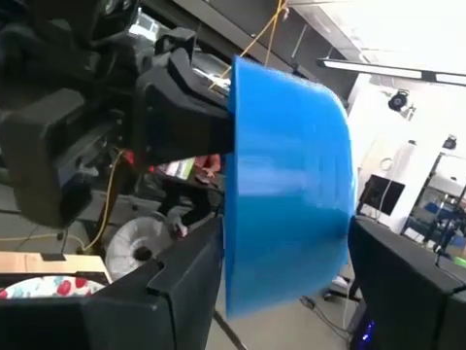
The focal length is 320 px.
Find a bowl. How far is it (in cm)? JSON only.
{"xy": [282, 185], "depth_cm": 10.0}
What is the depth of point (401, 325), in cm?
7.4
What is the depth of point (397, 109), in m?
4.697
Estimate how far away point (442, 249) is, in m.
3.194
